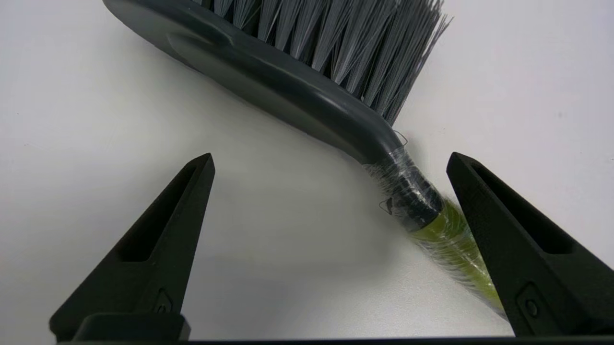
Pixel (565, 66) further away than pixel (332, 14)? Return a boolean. True
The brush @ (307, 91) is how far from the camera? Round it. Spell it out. Eleven centimetres
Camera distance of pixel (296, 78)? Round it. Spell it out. Eleven centimetres
